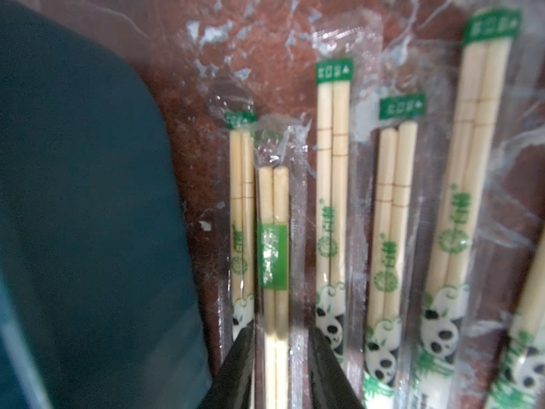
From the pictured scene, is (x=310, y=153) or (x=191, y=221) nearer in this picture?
(x=310, y=153)

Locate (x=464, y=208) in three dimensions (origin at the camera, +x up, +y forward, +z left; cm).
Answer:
(-0.1, 6.8, -5.9)

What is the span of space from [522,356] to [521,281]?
0.077ft

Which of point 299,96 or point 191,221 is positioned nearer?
point 299,96

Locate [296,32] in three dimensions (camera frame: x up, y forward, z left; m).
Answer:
(0.054, 0.077, -0.008)

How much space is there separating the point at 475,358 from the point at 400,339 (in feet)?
0.085

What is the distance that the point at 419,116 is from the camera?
70 millimetres

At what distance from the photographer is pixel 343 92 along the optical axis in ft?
0.242

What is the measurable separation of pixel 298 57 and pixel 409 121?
4.2 cm

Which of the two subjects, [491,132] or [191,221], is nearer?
[491,132]

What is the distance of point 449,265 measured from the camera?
0.073 metres

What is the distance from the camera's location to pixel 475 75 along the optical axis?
0.202 feet

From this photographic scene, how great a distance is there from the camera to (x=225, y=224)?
0.103 metres

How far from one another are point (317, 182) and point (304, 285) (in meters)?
0.042

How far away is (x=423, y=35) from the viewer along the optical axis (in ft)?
0.217

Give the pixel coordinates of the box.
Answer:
(65, 212)

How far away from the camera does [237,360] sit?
0.247 feet

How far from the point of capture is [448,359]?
0.259ft
